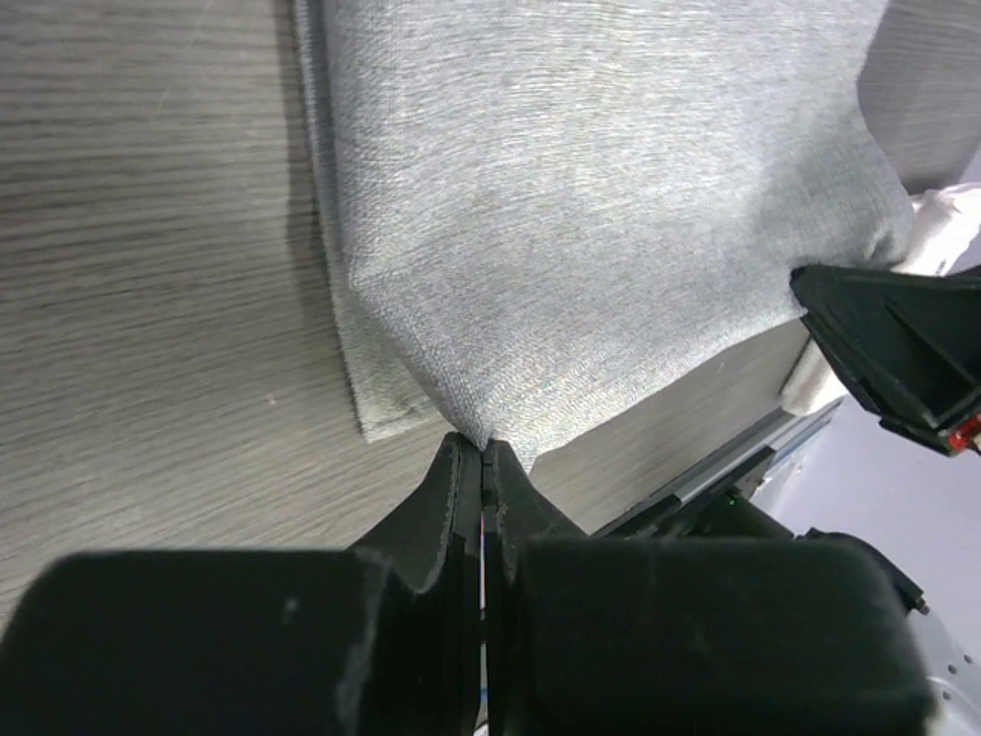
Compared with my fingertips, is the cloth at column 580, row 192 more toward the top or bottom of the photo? top
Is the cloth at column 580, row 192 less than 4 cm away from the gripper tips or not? no
